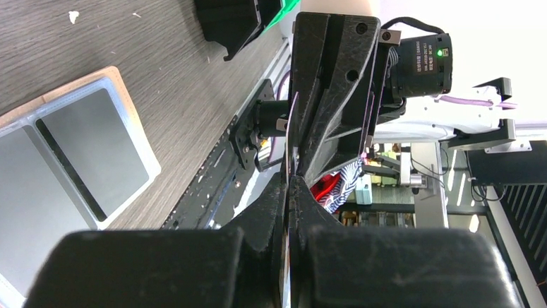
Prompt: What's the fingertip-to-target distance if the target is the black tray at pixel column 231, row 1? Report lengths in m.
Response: 0.274

